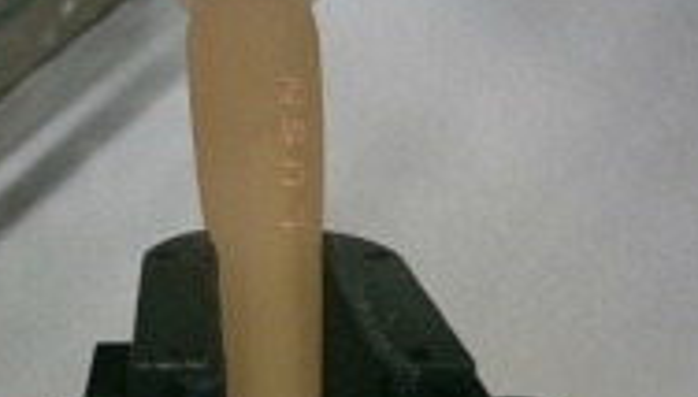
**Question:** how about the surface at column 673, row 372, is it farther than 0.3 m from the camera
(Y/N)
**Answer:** N

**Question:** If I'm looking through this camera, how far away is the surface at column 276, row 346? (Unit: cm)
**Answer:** 8.5 cm, roughly.

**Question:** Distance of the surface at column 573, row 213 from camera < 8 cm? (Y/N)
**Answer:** N

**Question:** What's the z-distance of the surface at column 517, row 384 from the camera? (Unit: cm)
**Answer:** Around 18.0 cm.

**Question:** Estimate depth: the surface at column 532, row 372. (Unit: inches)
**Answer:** 7.2 in from the camera.

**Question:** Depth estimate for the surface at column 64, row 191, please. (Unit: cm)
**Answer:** 17.0 cm, roughly.

